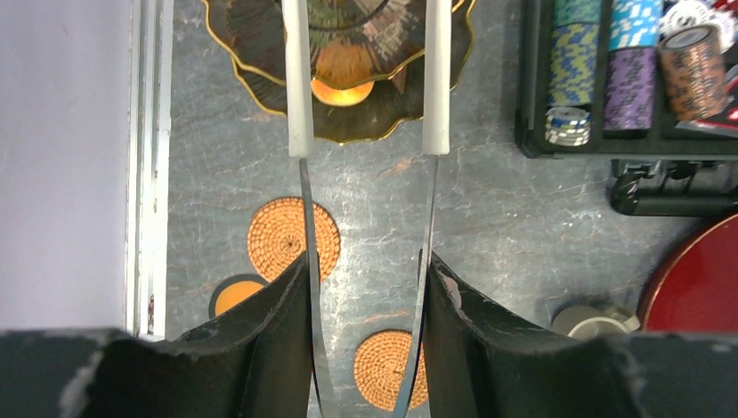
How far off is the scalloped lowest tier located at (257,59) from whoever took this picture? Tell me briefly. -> The scalloped lowest tier located at (257,59) sits 10.5 in from the camera.
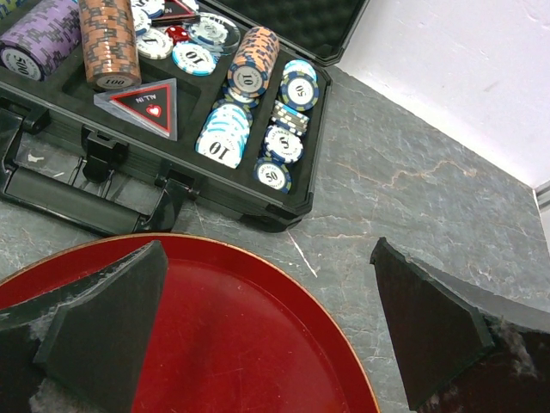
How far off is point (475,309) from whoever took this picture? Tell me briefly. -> Point (475,309) sits 3.2 in from the camera.
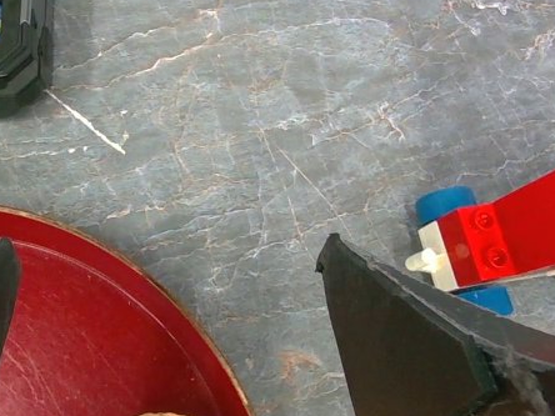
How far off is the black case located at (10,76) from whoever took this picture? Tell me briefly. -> The black case located at (10,76) sits 8.9 in from the camera.
